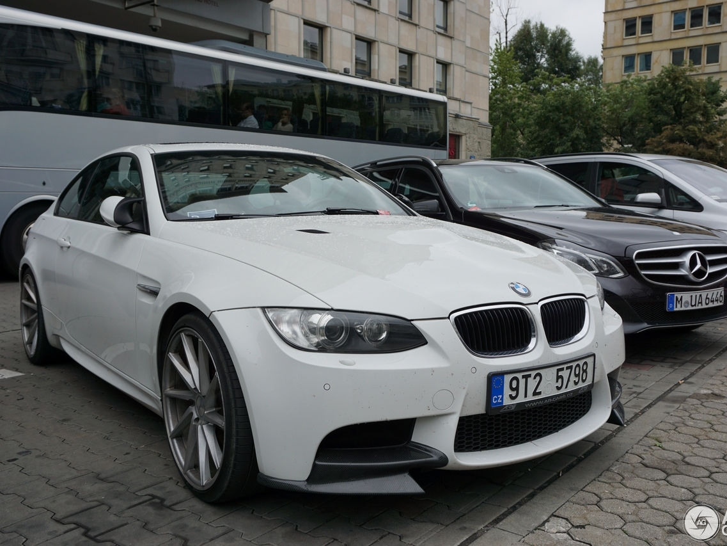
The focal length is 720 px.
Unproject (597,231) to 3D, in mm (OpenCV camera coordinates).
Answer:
(1714, -304, 5258)

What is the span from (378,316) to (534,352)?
64 cm

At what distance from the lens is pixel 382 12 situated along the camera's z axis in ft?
92.6

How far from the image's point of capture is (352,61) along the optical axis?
88.5 ft

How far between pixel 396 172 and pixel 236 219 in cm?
377

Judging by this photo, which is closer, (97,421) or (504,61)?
(97,421)

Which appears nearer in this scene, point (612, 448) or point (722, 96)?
point (612, 448)

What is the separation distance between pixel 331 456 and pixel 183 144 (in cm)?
246

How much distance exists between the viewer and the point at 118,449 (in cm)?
349

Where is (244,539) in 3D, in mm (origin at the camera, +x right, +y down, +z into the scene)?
(-418, 936, 2536)

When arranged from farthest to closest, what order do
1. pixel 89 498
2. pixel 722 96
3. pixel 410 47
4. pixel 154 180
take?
pixel 722 96 > pixel 410 47 > pixel 154 180 > pixel 89 498

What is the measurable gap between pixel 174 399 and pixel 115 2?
16.8 meters

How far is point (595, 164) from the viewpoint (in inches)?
317

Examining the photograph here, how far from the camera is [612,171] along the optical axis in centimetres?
793

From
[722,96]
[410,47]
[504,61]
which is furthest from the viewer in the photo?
[504,61]

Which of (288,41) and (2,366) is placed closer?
(2,366)

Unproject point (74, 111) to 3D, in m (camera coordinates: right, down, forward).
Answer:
(-4.02, -2.25, 10.04)

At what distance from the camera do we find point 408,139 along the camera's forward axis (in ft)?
51.2

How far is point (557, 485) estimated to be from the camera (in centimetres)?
295

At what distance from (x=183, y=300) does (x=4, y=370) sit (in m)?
2.87

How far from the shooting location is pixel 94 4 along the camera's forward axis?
17.1m

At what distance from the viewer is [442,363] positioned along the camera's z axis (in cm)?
249

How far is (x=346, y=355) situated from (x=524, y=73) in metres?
70.8
